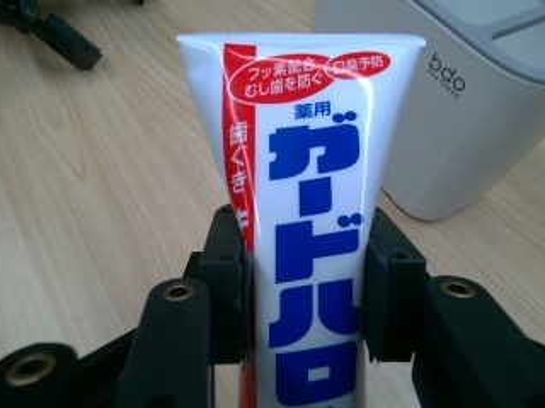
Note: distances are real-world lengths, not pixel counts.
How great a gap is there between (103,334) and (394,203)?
18.3 cm

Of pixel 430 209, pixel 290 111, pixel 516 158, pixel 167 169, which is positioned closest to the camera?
pixel 290 111

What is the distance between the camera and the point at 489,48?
0.139 m

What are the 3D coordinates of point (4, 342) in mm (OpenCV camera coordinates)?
(-132, 68, 179)

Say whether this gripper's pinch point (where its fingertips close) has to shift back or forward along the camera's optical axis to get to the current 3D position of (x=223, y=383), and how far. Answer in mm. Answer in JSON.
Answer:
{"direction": "forward", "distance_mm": 65}

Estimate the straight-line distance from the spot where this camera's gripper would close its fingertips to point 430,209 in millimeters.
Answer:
133

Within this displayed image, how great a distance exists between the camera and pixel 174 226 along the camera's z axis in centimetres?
21.8

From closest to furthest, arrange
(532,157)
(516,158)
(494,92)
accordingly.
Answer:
(494,92) → (516,158) → (532,157)

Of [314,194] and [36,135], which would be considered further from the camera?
[36,135]

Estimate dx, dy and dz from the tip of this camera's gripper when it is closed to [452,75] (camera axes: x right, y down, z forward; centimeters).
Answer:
(6.8, -6.0, 4.3)

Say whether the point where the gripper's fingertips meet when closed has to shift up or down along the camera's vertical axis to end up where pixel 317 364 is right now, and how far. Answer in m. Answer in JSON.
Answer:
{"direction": "down", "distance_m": 0.029}

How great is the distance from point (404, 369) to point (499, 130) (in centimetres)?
12.1

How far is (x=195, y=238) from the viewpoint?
0.214 meters

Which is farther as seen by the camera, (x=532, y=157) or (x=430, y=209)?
(x=532, y=157)

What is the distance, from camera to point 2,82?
0.884 ft

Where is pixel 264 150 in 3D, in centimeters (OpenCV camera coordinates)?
(-0.2, -1.1, 7.6)

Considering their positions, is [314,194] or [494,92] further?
[494,92]

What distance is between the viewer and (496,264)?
220 mm

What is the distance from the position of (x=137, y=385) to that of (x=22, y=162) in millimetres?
240

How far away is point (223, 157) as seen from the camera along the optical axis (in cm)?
7.8

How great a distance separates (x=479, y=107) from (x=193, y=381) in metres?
0.153

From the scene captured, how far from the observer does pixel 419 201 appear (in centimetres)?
21.3

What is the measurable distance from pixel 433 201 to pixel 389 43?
15.2 centimetres

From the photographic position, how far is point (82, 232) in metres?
0.212

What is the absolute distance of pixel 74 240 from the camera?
0.209m

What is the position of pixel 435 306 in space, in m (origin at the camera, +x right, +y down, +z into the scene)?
(0.029, 0.018, 0.065)

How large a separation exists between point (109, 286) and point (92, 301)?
0.43 inches
